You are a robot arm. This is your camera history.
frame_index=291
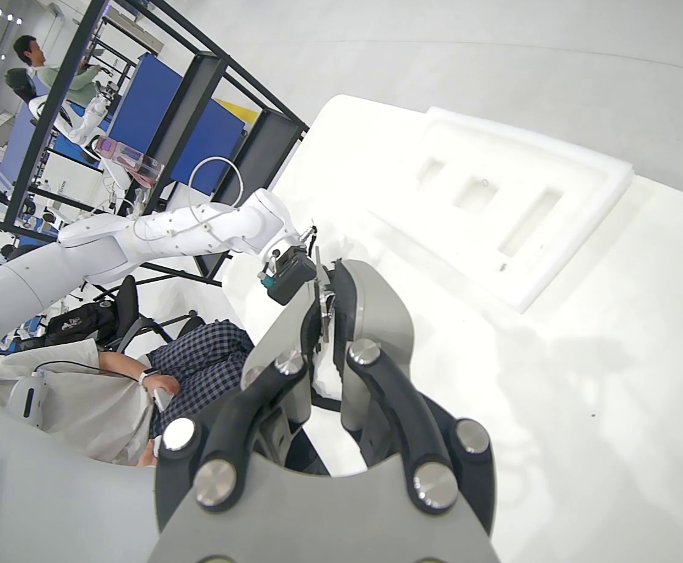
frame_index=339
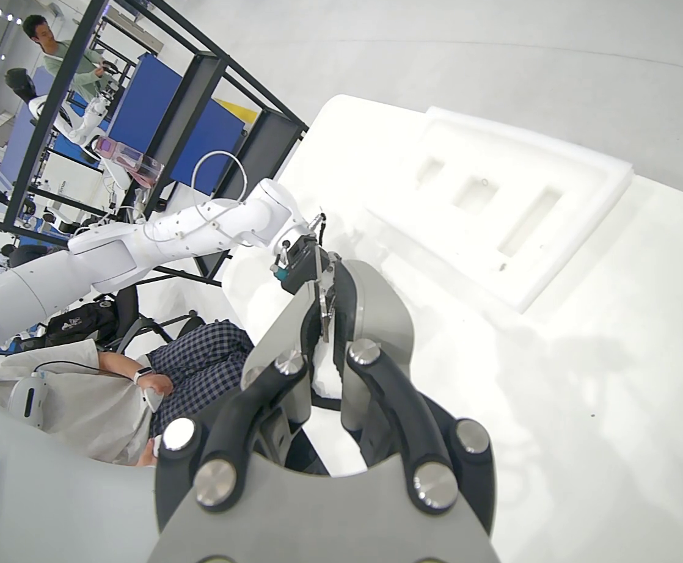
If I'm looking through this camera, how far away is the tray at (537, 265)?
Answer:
34.4 centimeters
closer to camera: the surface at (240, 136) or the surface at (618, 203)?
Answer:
the surface at (618, 203)
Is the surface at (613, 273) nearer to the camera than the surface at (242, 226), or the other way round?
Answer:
the surface at (613, 273)
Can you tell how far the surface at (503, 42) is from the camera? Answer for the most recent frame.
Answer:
110.5 centimeters
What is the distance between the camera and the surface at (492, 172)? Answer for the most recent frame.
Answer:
40.6 centimeters
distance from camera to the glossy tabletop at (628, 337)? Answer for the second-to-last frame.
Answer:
30.0 centimeters
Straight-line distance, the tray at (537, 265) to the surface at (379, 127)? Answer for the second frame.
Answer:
41.5 centimeters
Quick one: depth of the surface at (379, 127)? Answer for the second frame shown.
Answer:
58.9 centimeters
